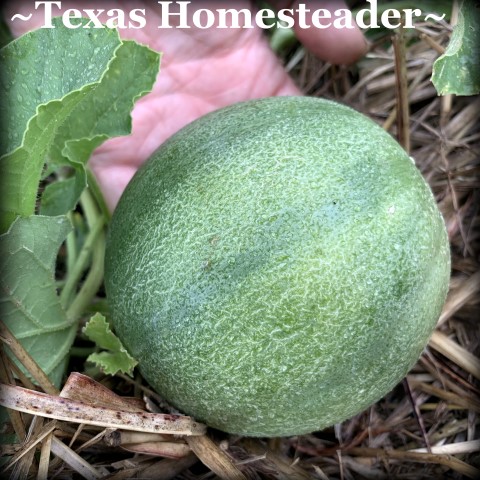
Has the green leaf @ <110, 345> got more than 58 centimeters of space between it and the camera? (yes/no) No
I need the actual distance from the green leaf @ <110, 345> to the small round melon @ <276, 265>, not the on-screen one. 9 centimeters
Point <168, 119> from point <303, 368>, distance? 18 centimeters
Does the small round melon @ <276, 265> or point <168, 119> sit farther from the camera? Point <168, 119>
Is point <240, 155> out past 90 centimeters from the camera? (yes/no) No
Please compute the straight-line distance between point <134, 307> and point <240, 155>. 7 centimeters
